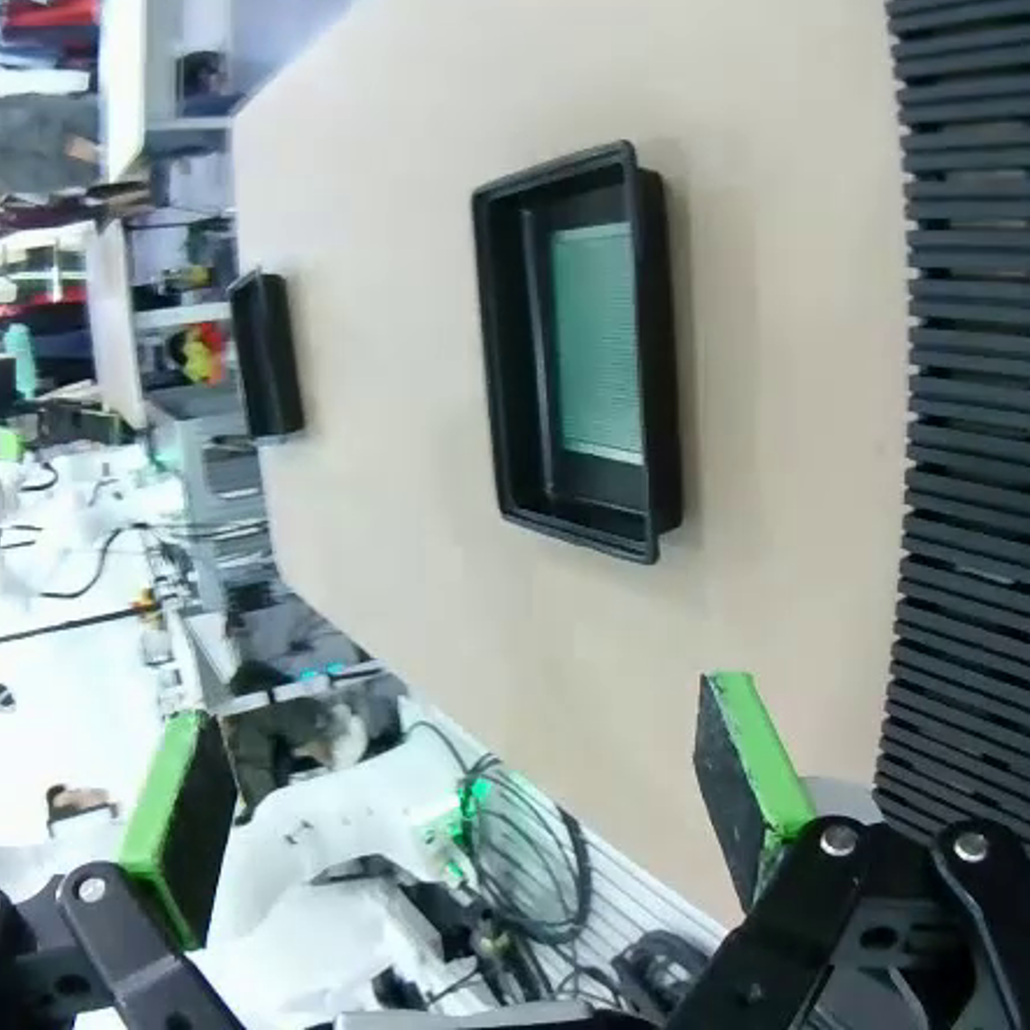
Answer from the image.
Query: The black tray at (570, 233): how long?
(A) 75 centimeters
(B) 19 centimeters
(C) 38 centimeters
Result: B
